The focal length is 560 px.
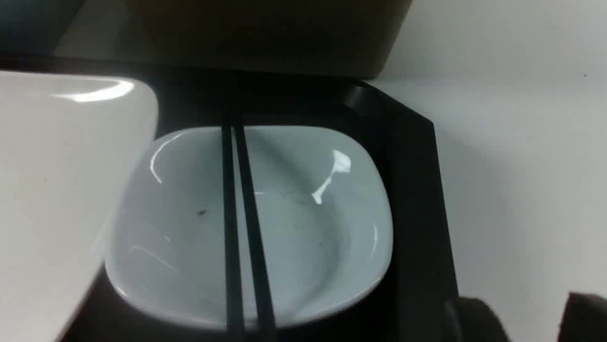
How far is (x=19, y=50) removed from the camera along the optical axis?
0.397 metres

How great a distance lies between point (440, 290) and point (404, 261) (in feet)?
0.063

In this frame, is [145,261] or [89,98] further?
[89,98]

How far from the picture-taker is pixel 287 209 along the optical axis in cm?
28.3

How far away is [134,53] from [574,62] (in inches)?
12.69

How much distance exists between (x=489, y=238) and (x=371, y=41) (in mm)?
154

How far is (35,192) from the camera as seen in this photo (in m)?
0.296

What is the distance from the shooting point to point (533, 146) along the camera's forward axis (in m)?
0.346

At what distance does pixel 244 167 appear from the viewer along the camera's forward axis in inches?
11.44

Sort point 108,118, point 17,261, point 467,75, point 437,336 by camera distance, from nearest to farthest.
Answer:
point 437,336
point 17,261
point 108,118
point 467,75

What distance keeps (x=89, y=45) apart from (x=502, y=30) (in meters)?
0.317

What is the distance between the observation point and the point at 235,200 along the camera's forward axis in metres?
0.289

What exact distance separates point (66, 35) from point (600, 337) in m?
0.425

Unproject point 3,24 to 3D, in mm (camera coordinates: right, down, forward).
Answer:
(-195, -95, 378)

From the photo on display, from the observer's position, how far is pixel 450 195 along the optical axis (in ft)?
1.028

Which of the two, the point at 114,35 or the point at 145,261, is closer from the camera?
the point at 145,261

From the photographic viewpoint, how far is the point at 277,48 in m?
0.383

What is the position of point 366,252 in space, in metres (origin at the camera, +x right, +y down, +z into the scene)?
(0.026, 0.034, 0.236)

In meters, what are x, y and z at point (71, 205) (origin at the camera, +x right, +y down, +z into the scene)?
(-0.116, 0.017, 0.288)

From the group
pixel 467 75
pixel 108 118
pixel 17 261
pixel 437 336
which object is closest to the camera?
pixel 437 336

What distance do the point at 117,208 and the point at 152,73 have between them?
146 mm

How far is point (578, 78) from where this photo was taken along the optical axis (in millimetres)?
403

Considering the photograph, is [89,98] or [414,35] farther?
[414,35]
